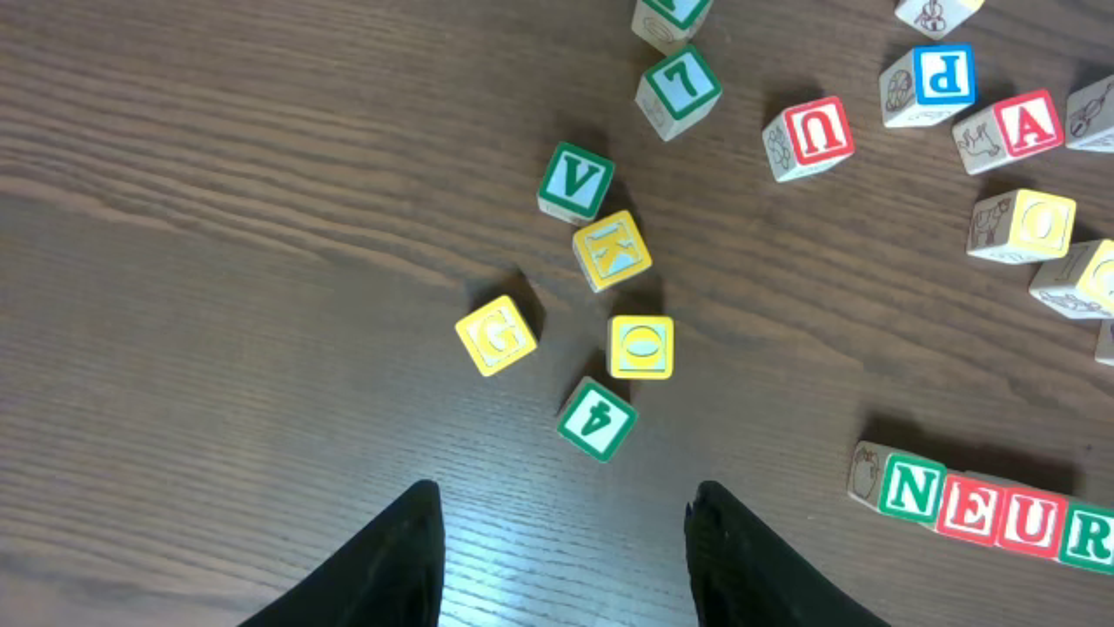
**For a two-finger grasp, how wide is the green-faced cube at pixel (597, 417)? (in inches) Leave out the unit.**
1.2

